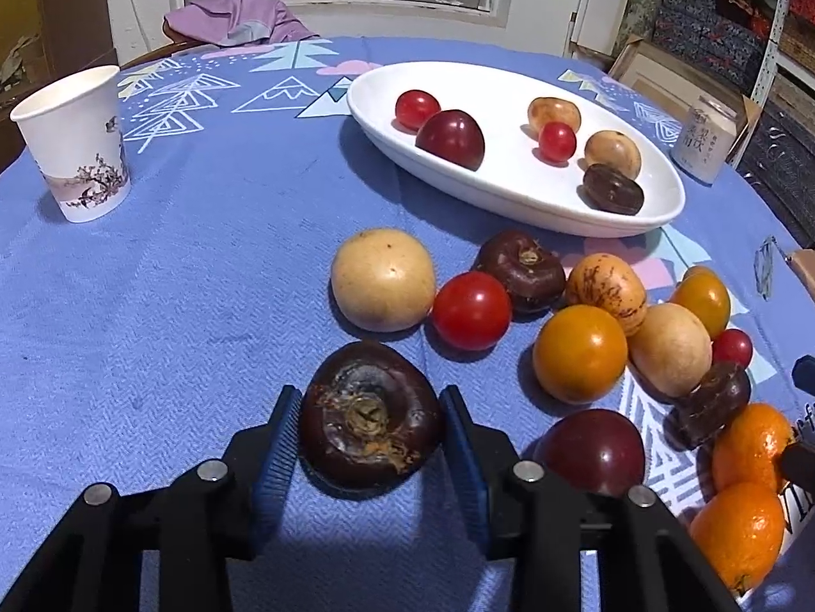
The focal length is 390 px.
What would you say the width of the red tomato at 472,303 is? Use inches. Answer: 1.2 inches
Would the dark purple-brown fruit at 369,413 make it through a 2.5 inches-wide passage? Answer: yes
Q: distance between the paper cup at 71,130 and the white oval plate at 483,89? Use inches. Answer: 13.1 inches
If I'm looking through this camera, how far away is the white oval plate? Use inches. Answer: 12.6 inches
